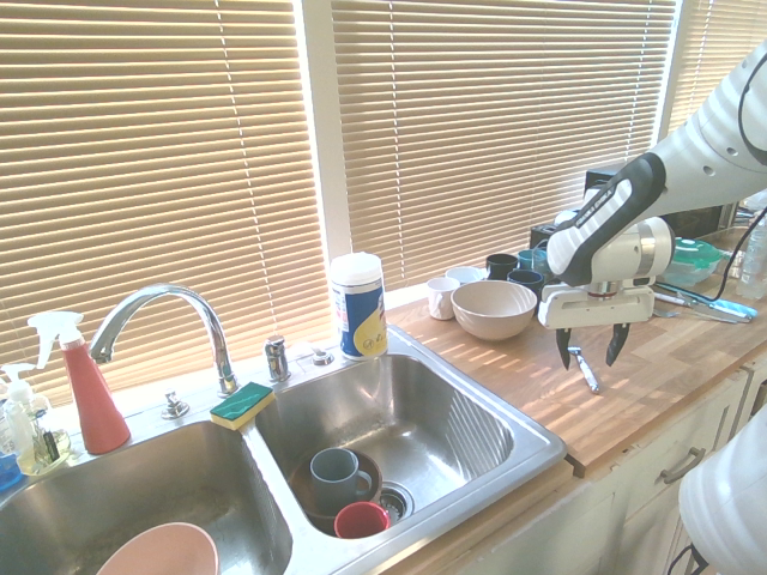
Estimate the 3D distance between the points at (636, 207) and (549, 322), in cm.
33.7
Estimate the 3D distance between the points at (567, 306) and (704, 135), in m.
0.405
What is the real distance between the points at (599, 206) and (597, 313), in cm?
30.1
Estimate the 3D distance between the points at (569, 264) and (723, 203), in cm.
19.8
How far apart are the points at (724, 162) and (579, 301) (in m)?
0.394
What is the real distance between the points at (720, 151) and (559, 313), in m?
0.412
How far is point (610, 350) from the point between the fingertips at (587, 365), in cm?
5.1
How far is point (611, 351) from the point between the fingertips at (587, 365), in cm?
5.1
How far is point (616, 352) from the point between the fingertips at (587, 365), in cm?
5.7
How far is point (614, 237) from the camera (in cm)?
60.4
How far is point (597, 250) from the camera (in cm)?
63.6
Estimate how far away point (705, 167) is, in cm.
48.3
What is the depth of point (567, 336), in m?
0.864
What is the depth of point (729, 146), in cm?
45.2
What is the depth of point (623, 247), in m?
0.666
